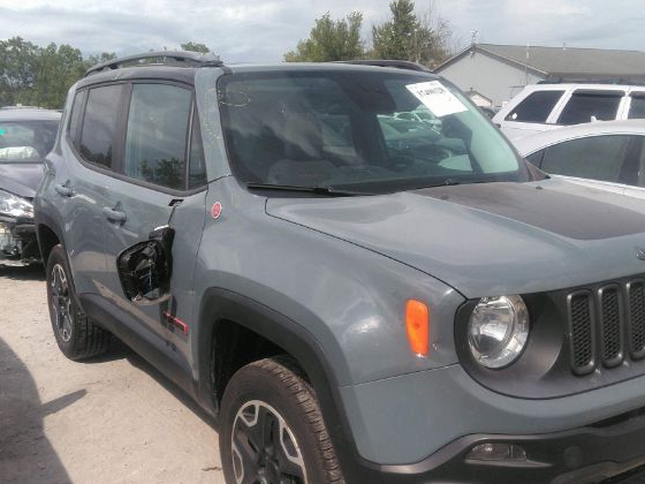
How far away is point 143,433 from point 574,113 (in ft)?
24.8

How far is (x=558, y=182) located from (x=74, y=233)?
2933 mm

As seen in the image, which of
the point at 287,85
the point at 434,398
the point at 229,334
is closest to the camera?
the point at 434,398

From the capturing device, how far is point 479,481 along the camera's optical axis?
2.10m

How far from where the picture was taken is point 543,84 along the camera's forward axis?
1038cm

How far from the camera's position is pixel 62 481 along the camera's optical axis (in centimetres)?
363

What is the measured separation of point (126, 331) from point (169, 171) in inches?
40.2

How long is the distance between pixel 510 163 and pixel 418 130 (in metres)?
0.53

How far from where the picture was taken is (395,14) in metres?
41.9

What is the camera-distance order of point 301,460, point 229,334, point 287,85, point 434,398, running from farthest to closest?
point 287,85 > point 229,334 > point 301,460 > point 434,398

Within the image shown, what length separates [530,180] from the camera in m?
3.62

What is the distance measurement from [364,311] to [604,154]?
4.32 m

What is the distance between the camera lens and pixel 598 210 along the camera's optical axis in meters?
2.89

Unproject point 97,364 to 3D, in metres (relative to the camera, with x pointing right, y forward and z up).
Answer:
(-1.62, 5.22, -0.89)

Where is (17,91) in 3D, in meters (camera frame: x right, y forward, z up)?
(-28.06, 68.05, 13.82)

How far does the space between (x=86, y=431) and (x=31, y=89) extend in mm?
70232

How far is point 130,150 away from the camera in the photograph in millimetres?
4046

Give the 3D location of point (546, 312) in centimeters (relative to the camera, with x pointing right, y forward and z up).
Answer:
(72, 227, -23)

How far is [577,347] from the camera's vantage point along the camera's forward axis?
2.28 meters

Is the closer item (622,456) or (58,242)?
(622,456)

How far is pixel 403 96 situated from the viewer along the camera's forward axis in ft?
12.4

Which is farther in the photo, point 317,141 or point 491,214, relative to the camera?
point 317,141
